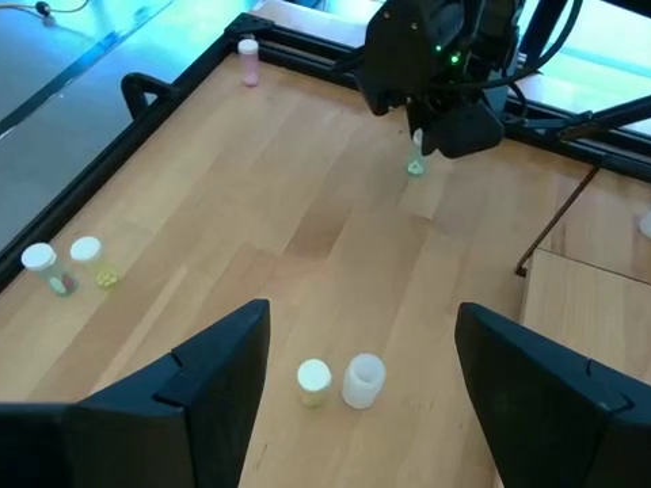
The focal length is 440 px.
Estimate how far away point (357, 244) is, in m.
0.508
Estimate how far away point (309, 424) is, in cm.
39.7
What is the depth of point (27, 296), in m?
0.450
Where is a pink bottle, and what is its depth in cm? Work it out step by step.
Location: (247, 48)
Endpoints: (248, 39), (248, 86)
Size in pixels = 86 - 39 = 47 px
Real size: about 6.4 cm
Depth = focal length * real size / size in pixels = 440 * 6.4 / 47 = 59.9 cm
